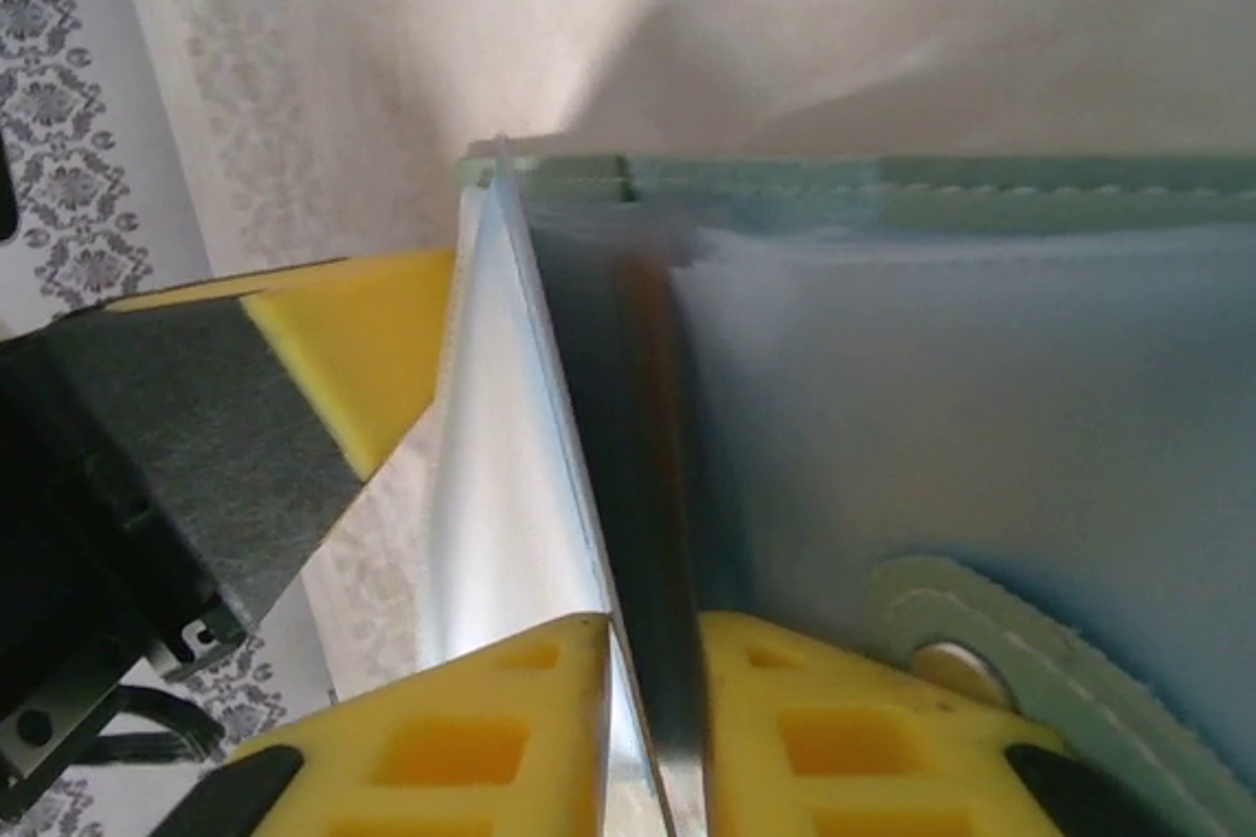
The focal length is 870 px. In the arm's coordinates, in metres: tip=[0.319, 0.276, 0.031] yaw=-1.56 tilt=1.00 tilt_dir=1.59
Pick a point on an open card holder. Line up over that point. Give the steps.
Open card holder: pixel (1002, 183)
Going straight down, the gripper lands at: (759, 601)
Offset right in the picture ≈ 0.018 m
Offset up in the picture ≈ 0.054 m
Picture right, in the arm's axes = (cos(yaw), sin(yaw)) = (cos(-1.56), sin(-1.56)) = (0.011, -1.000)
Picture up, in the arm's axes = (-sin(yaw), cos(yaw)) = (1.000, 0.011)
Move = offset right * picture right + offset up * picture up = 0.018 * (0.011, -1.000) + 0.054 * (1.000, 0.011) = (0.054, -0.017) m
Target = tip + move = (0.319, 0.276) + (0.054, -0.017) = (0.373, 0.259) m
Length of the move = sqrt(0.054^2 + (-0.017)^2) = 0.057 m
Already lined up (within 0.02 m)? 0.057 >= 0.02, so no
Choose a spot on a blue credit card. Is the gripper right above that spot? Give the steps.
Blue credit card: pixel (523, 451)
Going straight down, the gripper lands at: (759, 601)
Offset right in the picture ≈ -0.054 m
Offset up in the picture ≈ -0.008 m (measured in the arm's xy plane; from this camera angle, the point appears above the landing spot)
Picture right, in the arm's axes = (cos(yaw), sin(yaw)) = (cos(-1.56), sin(-1.56)) = (0.011, -1.000)
Picture up, in the arm's axes = (-sin(yaw), cos(yaw)) = (1.000, 0.011)
Move = offset right * picture right + offset up * picture up = -0.054 * (0.011, -1.000) + (-0.008) * (1.000, 0.011) = (-0.009, 0.054) m
Target = tip + move = (0.319, 0.276) + (-0.009, 0.054) = (0.310, 0.330) m
Length of the move = sqrt((-0.009)^2 + 0.054^2) = 0.055 m
Lined up (within 0.02 m)? 0.055 >= 0.02, so no
